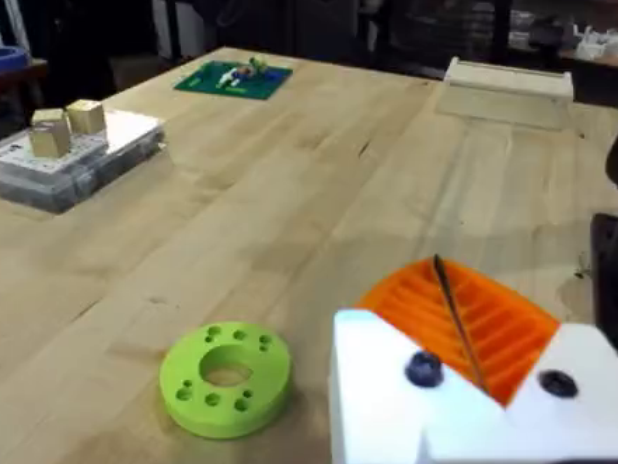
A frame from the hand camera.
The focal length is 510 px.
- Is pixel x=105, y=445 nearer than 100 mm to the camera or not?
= No.
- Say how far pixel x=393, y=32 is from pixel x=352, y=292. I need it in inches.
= 69.5
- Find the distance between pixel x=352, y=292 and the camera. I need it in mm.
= 442
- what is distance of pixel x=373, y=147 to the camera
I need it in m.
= 0.692
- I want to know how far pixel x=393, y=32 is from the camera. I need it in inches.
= 78.0
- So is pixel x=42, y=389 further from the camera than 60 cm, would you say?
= No.
